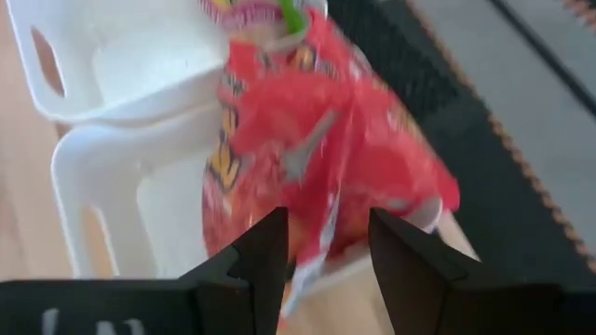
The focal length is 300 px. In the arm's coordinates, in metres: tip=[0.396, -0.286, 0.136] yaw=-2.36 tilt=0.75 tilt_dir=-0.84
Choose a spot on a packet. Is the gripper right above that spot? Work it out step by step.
Packet: at (321, 234)
Where the gripper would land: (322, 237)
Error right in the picture ~ 0.000 m
Error up in the picture ~ 0.001 m
Picture right, in the arm's axes = (cos(yaw), sin(yaw)) = (cos(-2.36), sin(-2.36)) = (-0.710, -0.704)
Picture up, in the arm's axes = (-sin(yaw), cos(yaw)) = (0.704, -0.710)
Move = error right * picture right + error up * picture up = 0.000 * (-0.710, -0.704) + 0.001 * (0.704, -0.710) = (0.001, -0.001) m
New position = tip + move = (0.396, -0.286) + (0.001, -0.001) = (0.397, -0.287) m
Length of the move = sqrt(0.001**2 + (-0.001)**2) = 0.001 m
Lined up (within 0.02 m)? 0.001 < 0.02, so yes
